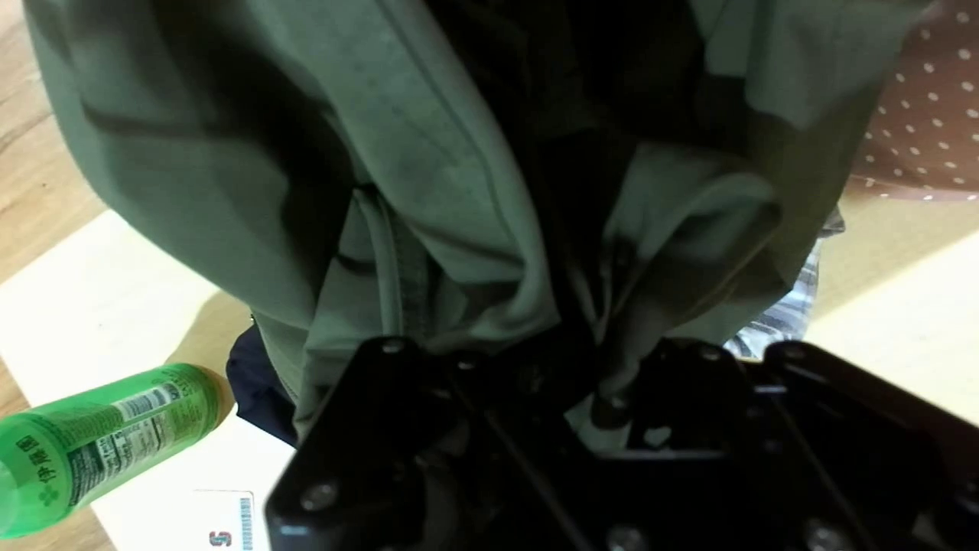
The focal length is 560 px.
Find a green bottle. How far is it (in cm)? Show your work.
Location: (115, 444)
Edge pixels: (90, 389), (121, 484)
Size in the image = sqrt((121 - 90)^2 + (484 - 389)^2) = 100 px
Physical size: about 6.4 cm
Distance from the camera = focal length * physical size / size in the image = 560 * 6.4 / 100 = 35.8 cm
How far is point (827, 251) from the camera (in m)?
0.400
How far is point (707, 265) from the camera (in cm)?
14.3
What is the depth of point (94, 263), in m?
0.464
